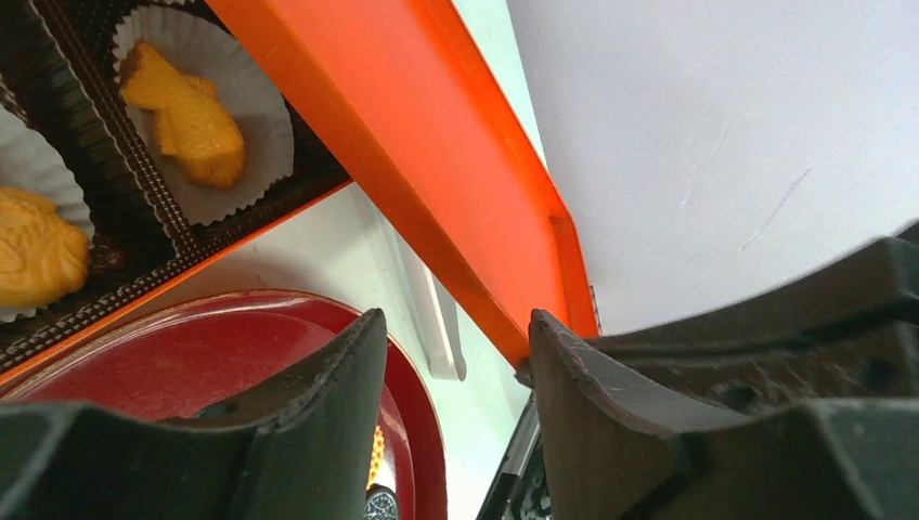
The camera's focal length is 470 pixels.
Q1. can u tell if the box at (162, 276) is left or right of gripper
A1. left

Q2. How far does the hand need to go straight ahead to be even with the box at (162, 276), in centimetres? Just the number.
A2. 1.5

